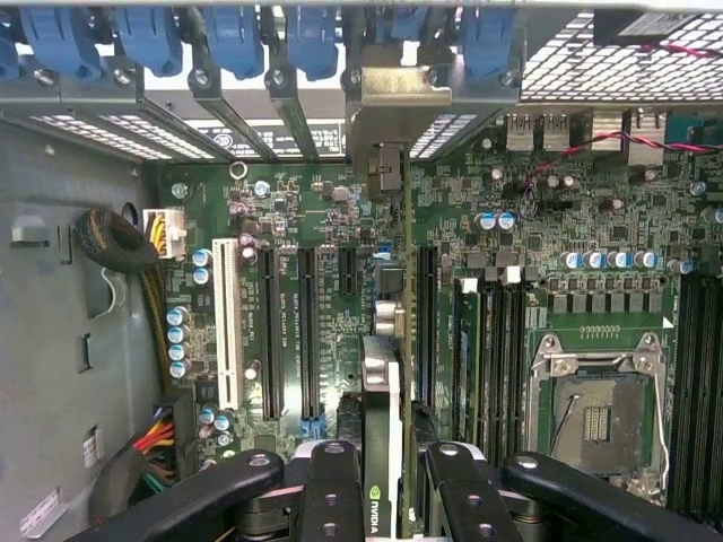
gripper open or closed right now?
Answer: closed on a card
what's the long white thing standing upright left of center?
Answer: a white expansion slot
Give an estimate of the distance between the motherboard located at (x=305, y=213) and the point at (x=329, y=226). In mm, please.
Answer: ~14 millimeters
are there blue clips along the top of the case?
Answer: yes, several
